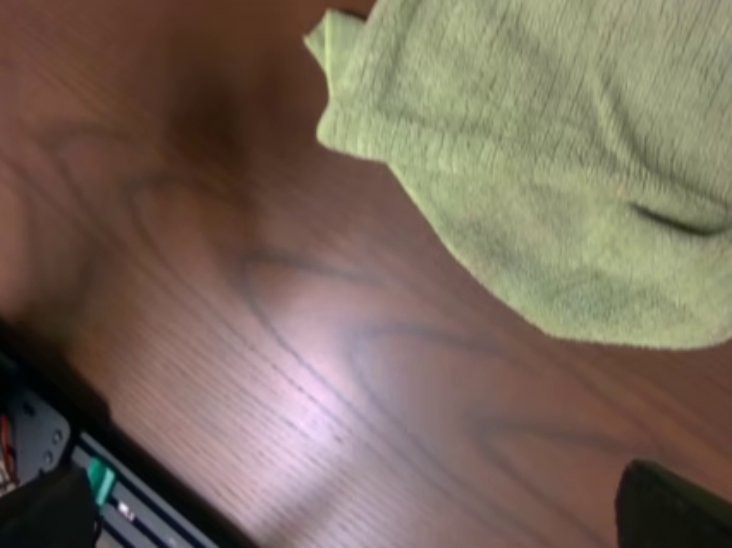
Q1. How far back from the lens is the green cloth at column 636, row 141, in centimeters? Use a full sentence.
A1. The z-distance from the camera to the green cloth at column 636, row 141 is 28.8 cm.

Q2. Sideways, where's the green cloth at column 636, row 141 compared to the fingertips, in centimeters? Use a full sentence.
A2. The side offset from the fingertips to the green cloth at column 636, row 141 works out to 14.9 cm to the right.

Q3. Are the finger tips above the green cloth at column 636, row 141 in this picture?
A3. No.

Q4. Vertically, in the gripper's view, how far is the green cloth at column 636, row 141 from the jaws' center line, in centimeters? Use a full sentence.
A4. In the gripper's frame, the green cloth at column 636, row 141 sits relative to its pointing line, up or down, at 2.6 cm up.

